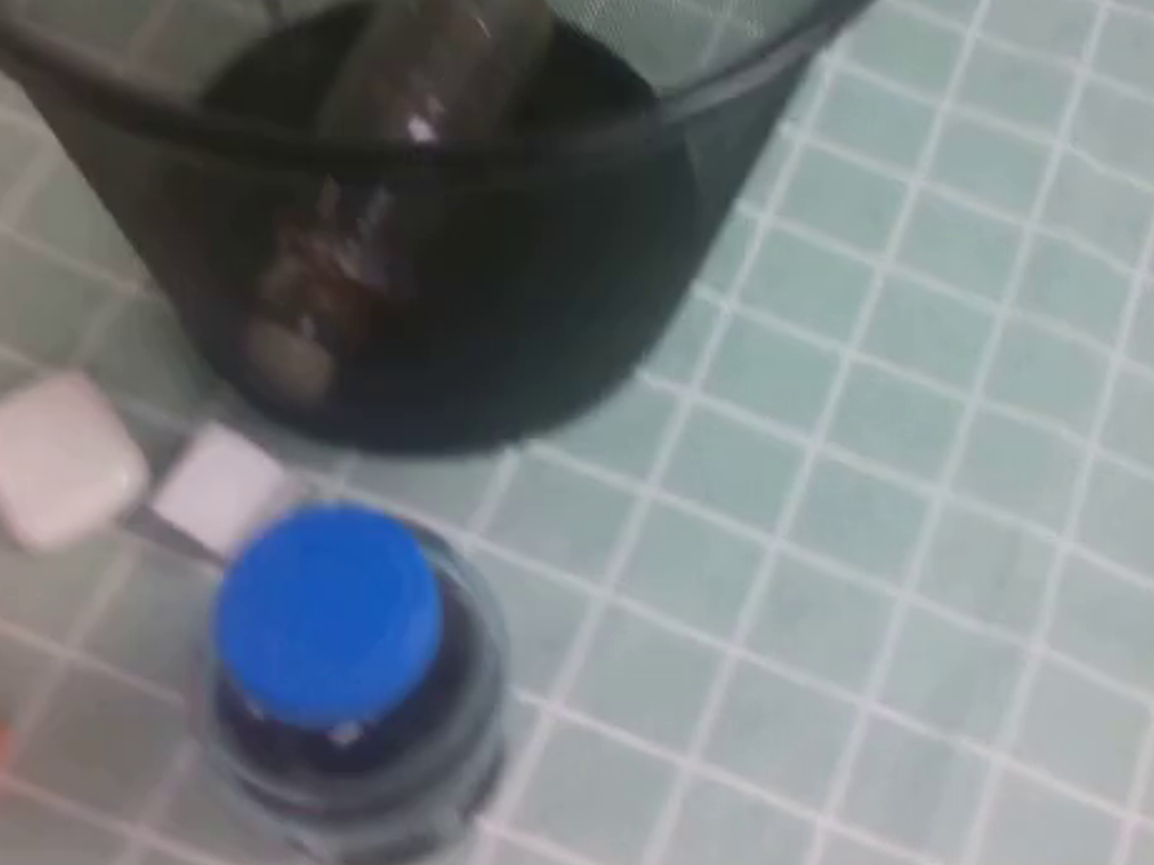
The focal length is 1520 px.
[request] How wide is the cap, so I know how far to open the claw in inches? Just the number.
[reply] 1.9
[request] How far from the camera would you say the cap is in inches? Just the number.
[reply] 13.1
